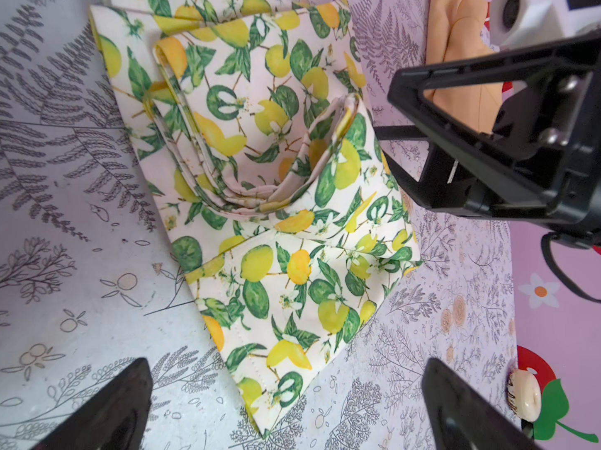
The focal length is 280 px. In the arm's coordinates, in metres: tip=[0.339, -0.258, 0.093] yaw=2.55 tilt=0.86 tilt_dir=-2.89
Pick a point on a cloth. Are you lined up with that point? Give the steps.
Cloth: at (238, 79)
Spot straight below the gripper: (195, 323)
Offset right in the image ≈ 0.009 m
Offset up in the image ≈ 0.132 m
Image right, in the arm's axes = (cos(yaw), sin(yaw)) = (cos(2.55), sin(2.55)) = (-0.830, 0.558)
Image up, in the arm's axes = (-sin(yaw), cos(yaw)) = (-0.558, -0.830)
Move = offset right × image right + offset up × image up = 0.009 × (-0.830, 0.558) + 0.132 × (-0.558, -0.830) = (-0.081, -0.105) m
Goal = tip + move = (0.339, -0.258) + (-0.081, -0.105) = (0.258, -0.363) m
Length of the move = √((-0.081)² + (-0.105)²) = 0.133 m
Lined up (within 0.02 m)? 0.133 ≥ 0.02, so no
